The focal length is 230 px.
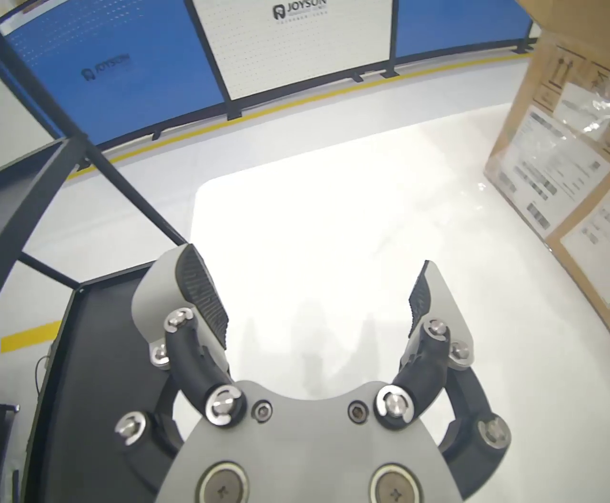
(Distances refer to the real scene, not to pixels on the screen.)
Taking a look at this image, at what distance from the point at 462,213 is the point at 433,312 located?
0.226 m

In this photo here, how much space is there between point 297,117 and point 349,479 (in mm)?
2150

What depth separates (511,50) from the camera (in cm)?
206.1

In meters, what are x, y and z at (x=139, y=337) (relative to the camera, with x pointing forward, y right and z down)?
(0.508, -0.399, 0.198)

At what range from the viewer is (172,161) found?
1765 mm

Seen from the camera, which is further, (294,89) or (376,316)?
(294,89)

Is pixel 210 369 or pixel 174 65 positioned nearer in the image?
pixel 210 369

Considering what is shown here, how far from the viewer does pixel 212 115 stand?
202.9 centimetres

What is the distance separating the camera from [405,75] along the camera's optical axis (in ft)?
6.615

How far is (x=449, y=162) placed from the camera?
32.1cm

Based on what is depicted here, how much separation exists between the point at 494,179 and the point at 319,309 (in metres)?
0.279

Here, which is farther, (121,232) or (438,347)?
(121,232)

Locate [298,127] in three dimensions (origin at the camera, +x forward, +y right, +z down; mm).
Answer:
(1758, -105, -972)

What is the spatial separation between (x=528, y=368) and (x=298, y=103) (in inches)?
91.42

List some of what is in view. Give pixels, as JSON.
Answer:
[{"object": "box", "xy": [557, 157]}]

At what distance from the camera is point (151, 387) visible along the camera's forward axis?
2.79 inches

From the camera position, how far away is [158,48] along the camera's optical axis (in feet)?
5.103

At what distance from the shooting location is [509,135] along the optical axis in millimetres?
245
